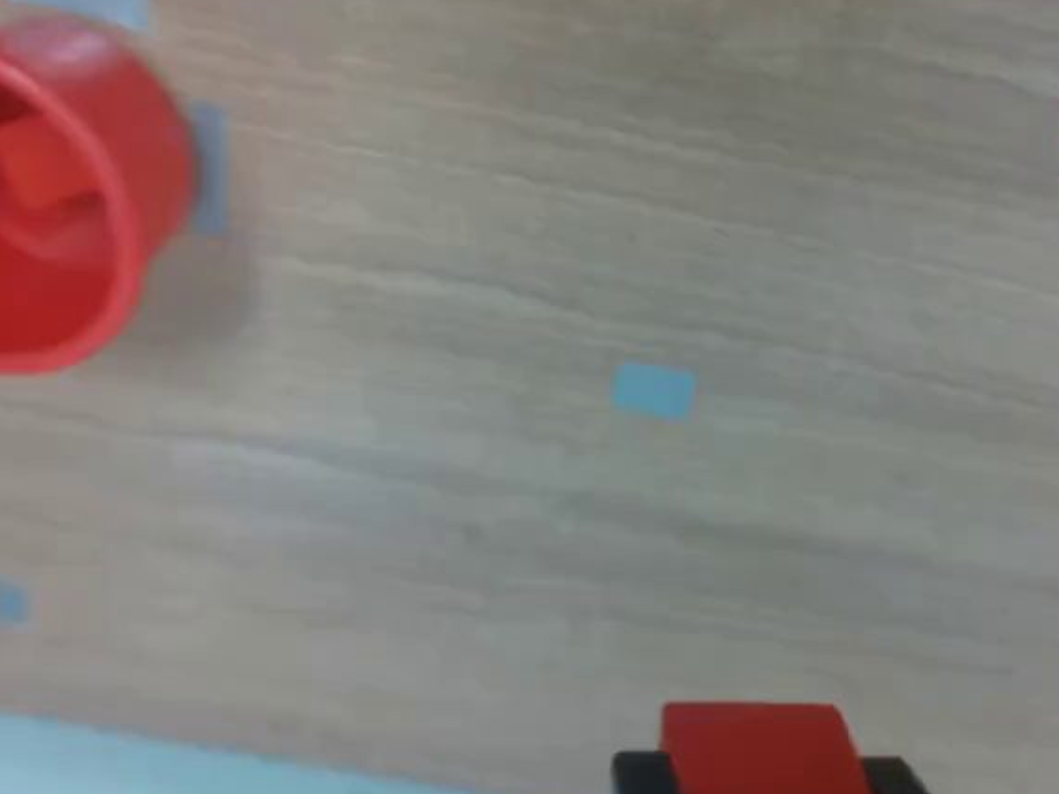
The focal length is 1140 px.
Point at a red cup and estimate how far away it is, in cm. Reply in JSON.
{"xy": [30, 202], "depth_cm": 34.4}
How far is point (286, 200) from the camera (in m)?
0.375
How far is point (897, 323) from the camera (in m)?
0.381
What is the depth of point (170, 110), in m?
0.354
